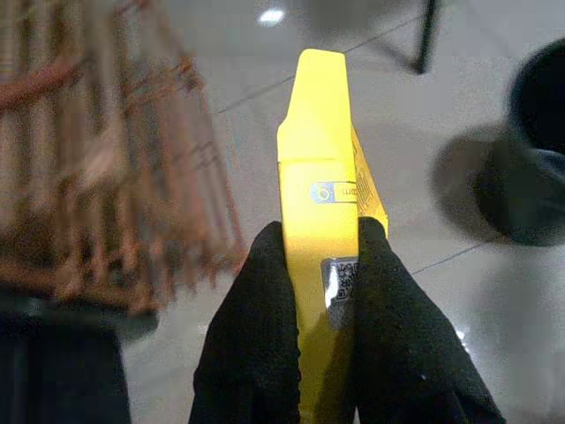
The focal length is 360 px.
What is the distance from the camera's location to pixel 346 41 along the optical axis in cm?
91.3

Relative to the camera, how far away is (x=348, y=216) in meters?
0.082

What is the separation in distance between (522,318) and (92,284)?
2.412ft

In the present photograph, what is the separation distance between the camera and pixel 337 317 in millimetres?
74

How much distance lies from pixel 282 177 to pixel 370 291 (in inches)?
1.33

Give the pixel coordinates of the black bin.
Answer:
(530, 169)

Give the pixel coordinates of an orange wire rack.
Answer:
[116, 169]

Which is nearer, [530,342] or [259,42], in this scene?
[530,342]

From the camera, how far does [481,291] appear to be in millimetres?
662

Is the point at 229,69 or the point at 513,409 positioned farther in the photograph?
the point at 229,69

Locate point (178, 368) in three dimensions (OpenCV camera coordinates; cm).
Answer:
(-21.7, 32.4, 73.8)

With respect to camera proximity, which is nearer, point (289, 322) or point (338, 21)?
point (289, 322)

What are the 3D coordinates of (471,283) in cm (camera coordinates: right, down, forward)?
(35.1, 13.6, 67.0)

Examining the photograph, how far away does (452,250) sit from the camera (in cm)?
69.8

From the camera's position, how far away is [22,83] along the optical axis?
1.087ft

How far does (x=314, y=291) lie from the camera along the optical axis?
0.075m

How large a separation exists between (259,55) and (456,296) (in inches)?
29.49

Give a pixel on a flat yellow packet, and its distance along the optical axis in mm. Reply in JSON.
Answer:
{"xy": [326, 181], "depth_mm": 85}

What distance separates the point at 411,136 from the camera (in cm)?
79.3

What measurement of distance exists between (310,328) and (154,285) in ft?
2.493
